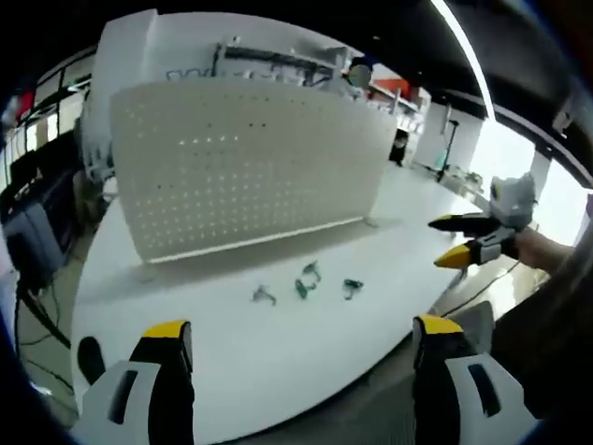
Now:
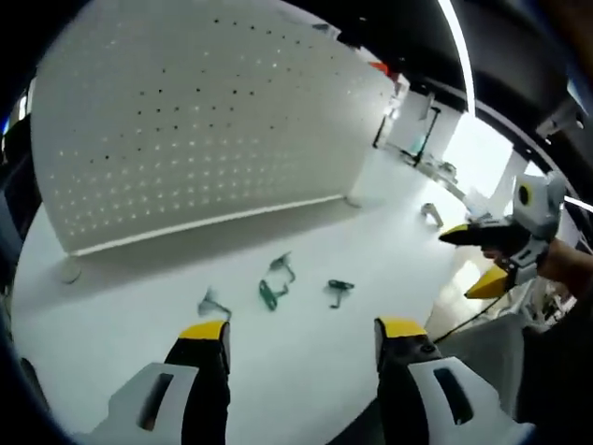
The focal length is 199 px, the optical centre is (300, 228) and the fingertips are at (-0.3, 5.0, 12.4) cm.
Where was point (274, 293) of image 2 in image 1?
[306, 288]
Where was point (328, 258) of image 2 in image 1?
[347, 265]
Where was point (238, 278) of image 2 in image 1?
[280, 278]
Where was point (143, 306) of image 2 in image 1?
[209, 295]
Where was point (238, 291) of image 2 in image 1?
[281, 286]
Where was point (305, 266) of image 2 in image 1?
[329, 270]
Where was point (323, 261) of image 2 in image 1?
[344, 267]
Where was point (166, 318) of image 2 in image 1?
[225, 305]
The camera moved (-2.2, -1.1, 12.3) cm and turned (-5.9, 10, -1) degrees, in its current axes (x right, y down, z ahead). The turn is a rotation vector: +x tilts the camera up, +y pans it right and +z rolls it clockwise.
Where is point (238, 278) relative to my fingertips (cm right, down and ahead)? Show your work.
In image 1: (280, 278)
Lens distortion: small
Corrected for the turn = (280, 278) rotated by (5.9, -10, 1) degrees = (244, 257)
Parallax in y = 257 - 278 = -21 px
Pixels from centre = 257 - 228 = 29 px
Depth = (focal length × move down - pixels from centre × move ahead) / parallax = (199 × (-1.1) - 29 × 12.3) / (-21) = (-218.9 - 356.7) / (-21) = -575.6 / (-21) = 27.4 cm
Right of the camera ≈ -9.0 cm
Down from the camera ≈ 7.2 cm
From the fingertips = (right, down, depth) - fingertips = (-9.0, 7.2, 27.4) - (-0.3, 5.0, 12.4) = (-8.7, 2.2, 15.0) cm
If I closed now, would that point be between the fingertips? no
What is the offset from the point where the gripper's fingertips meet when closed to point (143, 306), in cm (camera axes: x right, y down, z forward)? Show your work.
In image 1: (209, 295)
Lens distortion: too large to triangulate
Depth ≈ 18.3 cm
Right of the camera ≈ -20.2 cm
Down from the camera ≈ 10.0 cm
From the fingertips = (right, down, depth) - fingertips = (-20.2, 10.0, 18.3) - (-0.3, 5.0, 12.4) = (-19.9, 5.0, 5.9) cm
If I closed now, would that point be between the fingertips? no
